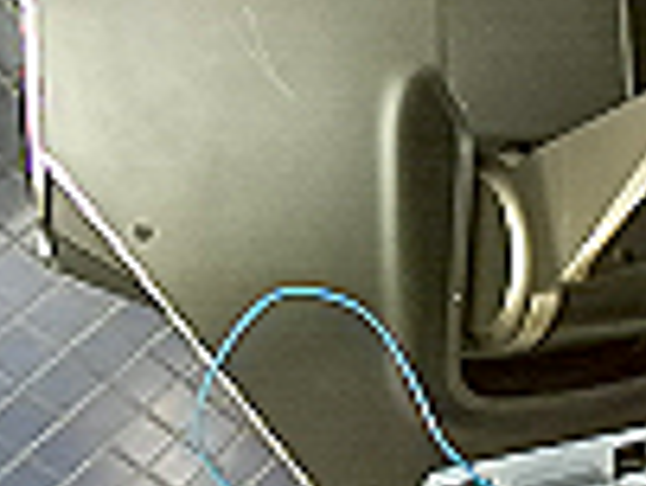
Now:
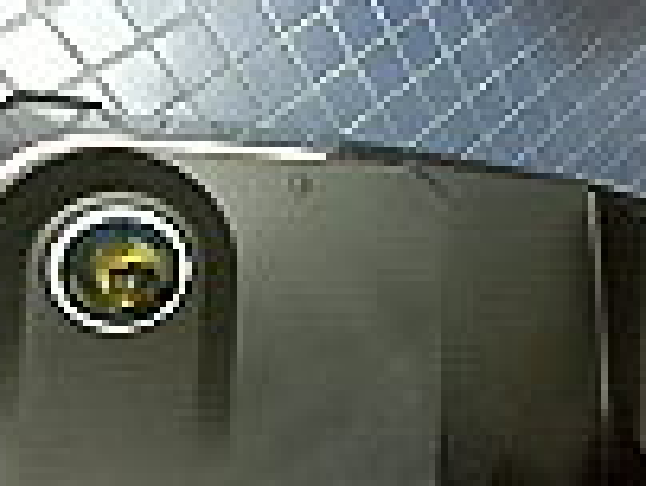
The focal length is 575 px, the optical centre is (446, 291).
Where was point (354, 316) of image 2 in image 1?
out of view
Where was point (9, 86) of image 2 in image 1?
out of view
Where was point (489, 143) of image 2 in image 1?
out of view
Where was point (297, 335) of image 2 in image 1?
out of view
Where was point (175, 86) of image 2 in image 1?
out of view
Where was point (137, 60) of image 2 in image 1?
out of view
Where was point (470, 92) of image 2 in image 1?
out of view
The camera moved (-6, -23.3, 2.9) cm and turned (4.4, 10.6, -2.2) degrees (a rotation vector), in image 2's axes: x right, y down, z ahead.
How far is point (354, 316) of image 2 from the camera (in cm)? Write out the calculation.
Match in image 1: out of view, so can't triangulate
Depth: about 31.8 cm
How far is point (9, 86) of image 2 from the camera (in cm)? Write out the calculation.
Match in image 1: out of view, so can't triangulate
Depth: about 43.3 cm
